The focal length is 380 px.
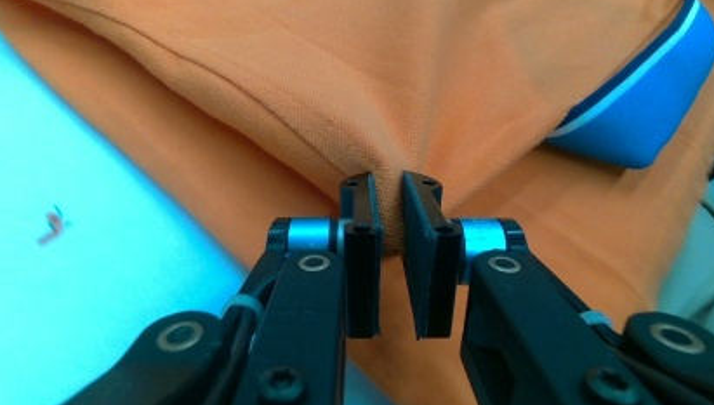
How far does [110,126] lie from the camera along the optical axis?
0.414 ft

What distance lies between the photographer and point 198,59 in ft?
0.385

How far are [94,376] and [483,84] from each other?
179 millimetres

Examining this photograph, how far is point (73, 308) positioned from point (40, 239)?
0.027 meters

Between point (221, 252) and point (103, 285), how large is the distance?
34 mm

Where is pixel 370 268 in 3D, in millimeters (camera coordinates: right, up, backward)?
(3, -14, -80)

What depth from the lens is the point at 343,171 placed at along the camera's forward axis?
110 millimetres

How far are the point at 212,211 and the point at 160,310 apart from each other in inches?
1.26

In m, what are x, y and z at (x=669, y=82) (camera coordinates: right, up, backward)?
(0.159, 0.061, -0.191)

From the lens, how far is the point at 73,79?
0.133 metres

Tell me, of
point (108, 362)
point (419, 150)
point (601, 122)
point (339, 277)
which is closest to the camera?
point (339, 277)

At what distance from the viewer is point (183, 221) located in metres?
0.124

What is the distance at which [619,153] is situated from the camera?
0.607 ft

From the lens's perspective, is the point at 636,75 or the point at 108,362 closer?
the point at 108,362

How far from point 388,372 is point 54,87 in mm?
152

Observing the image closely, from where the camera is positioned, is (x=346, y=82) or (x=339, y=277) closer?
(x=339, y=277)

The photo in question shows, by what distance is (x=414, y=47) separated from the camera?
15.9cm

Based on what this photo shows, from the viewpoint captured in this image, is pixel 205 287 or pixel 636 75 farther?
pixel 636 75

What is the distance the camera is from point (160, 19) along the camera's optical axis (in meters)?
0.139

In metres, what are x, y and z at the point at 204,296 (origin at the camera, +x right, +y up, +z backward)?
(-0.046, -0.028, -0.112)

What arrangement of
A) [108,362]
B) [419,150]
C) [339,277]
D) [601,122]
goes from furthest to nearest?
1. [601,122]
2. [419,150]
3. [108,362]
4. [339,277]

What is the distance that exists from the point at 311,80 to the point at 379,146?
3.6 cm

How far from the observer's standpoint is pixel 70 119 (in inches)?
5.33
